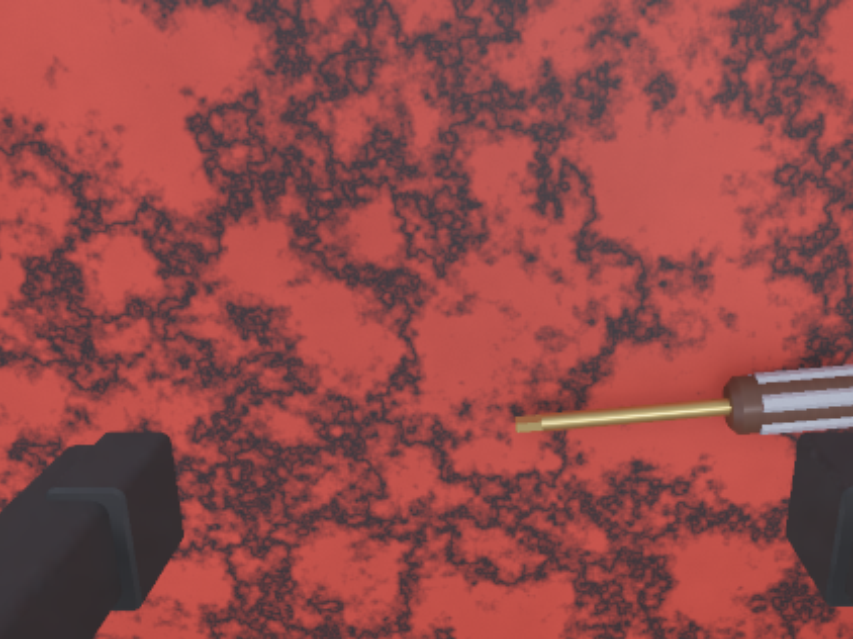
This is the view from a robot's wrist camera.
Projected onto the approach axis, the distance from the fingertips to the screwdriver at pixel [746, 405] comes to 18.1 cm.
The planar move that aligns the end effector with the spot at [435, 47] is 1.7 cm left and 5.8 cm up.
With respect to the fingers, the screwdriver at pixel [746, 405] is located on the right.
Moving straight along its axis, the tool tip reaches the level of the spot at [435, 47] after 20.4 cm.
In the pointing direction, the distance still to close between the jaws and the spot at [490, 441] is 20.3 cm.
